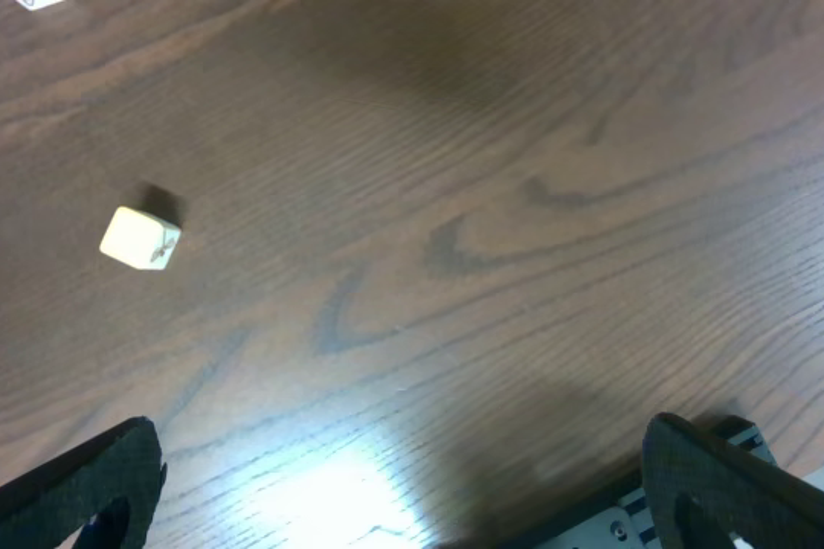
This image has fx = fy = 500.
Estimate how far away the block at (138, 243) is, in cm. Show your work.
Real size ≈ 3.2 cm
Edge pixels: (129, 264), (151, 215)
Apparent size = √((151 - 129)² + (264 - 215)²) = 54 px
Depth = focal length · real size / apparent size = 500 · 3.2 / 54 = 29.6 cm
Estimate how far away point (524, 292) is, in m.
0.33
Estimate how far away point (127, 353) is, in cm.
32.7
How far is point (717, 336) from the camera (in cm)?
33.5
